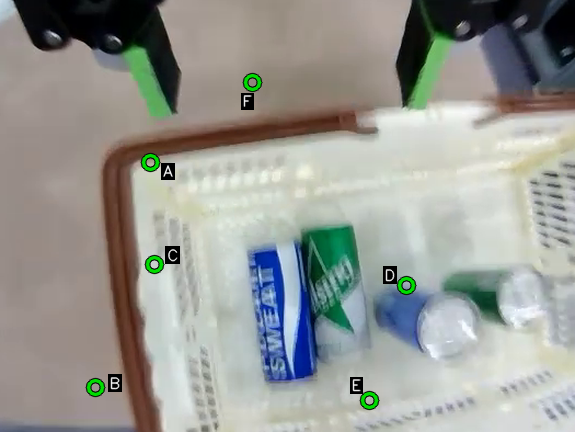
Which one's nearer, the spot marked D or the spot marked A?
spot marked A

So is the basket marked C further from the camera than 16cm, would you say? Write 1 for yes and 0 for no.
1

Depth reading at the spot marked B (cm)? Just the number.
37.8

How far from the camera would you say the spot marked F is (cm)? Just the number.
43.0

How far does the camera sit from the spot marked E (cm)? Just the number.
37.8

